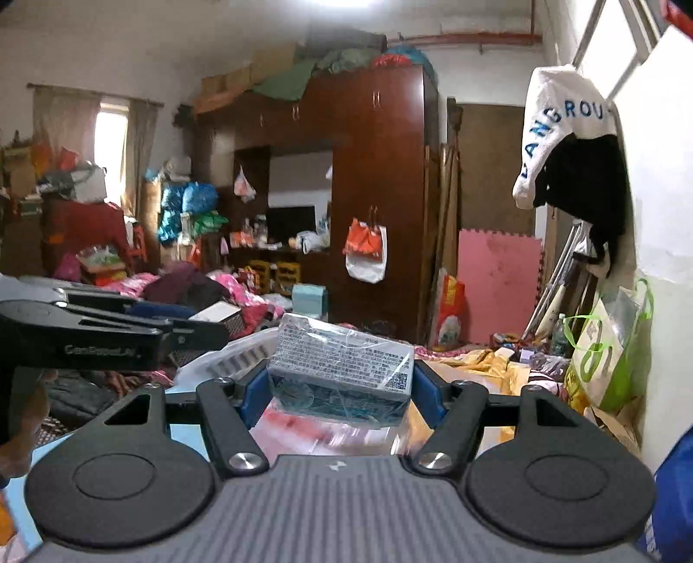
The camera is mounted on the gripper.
The image puts the point at column 490, row 84 at a depth of 227 centimeters.
The straight-line distance between the point at column 342, row 120 and the point at column 490, row 84 is 142 centimeters.
The camera sees the point at column 249, row 349 at a depth of 37 centimeters.
The distance between the lens and the point at column 342, row 120 is 243 centimeters.
When the point at column 176, row 101 and the point at column 534, row 364 are compared by distance to the camera, the closer is the point at column 534, row 364.
The estimated distance from the point at column 534, row 364 to the point at column 130, row 234 is 369 centimeters.
The point at column 130, row 234 appears at a camera distance of 294 centimeters.
The scene depth at the point at column 95, row 264 is 224 centimeters.
